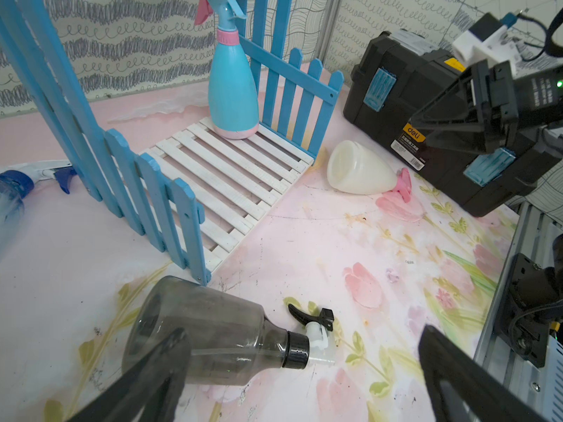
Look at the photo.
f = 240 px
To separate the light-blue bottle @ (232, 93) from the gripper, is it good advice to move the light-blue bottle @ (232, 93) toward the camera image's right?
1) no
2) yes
1
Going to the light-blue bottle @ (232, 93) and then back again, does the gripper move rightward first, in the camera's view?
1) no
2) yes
1
